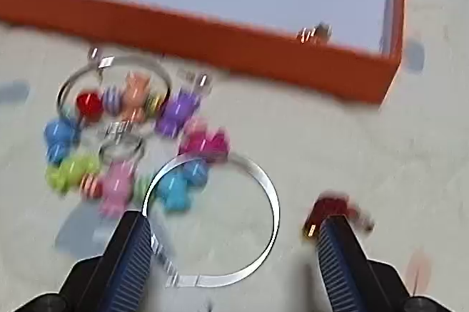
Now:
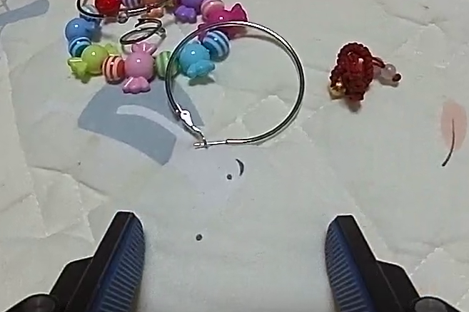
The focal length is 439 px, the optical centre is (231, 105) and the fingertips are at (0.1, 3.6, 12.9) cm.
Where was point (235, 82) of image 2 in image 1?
[211, 214]
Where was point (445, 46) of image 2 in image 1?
[425, 186]
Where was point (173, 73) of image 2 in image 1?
[150, 201]
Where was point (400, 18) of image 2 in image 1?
[385, 153]
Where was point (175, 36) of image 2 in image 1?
[155, 156]
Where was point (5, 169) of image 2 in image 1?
out of view
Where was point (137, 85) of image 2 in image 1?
[114, 211]
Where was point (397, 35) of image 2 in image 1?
[378, 173]
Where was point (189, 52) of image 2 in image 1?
[168, 183]
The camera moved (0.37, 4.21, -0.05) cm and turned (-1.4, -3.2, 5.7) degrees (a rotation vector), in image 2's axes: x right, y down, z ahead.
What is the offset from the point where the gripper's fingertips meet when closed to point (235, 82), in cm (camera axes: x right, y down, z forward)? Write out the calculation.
In image 1: (211, 214)
Lens distortion: small
Without the rotation = (211, 214) rotated by (1.4, 3.2, -5.7) degrees = (246, 203)
Shift in y = 203 − 82 = 121 px
Pixels from centre = 203 − 105 = 98 px
Depth = (focal length × move down − pixels from centre × move ahead) / shift = (439 × 4.21 − 98 × (-0.05)) / 121 = (1848.19 − (-4.9)) / 121 = 1853.09 / 121 = 15.3 cm
Right of the camera = (x − centre x) × depth / focal length = (235 − 231) × 15.3 / 439 = 0.1 cm
Down from the camera = (y − centre y) × depth / focal length = (82 − 105) × 15.3 / 439 = -0.8 cm
From the fingertips = (right, down, depth) − fingertips = (0.1, -0.8, 15.3) − (0.1, 3.6, 12.9) = (0.0, -4.4, 2.4) cm
Is that point where the fingertips would close? no
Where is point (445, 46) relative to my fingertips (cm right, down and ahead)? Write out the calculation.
In image 1: (425, 186)
Lens distortion: too large to triangulate
Depth ≈ 15.0 cm
Right of the camera ≈ 8.0 cm
Down from the camera ≈ -2.2 cm
From the fingertips = (right, down, depth) − fingertips = (8.0, -2.2, 15.0) − (0.1, 3.6, 12.9) = (7.9, -5.8, 2.1) cm
Is that point where the fingertips would close? no
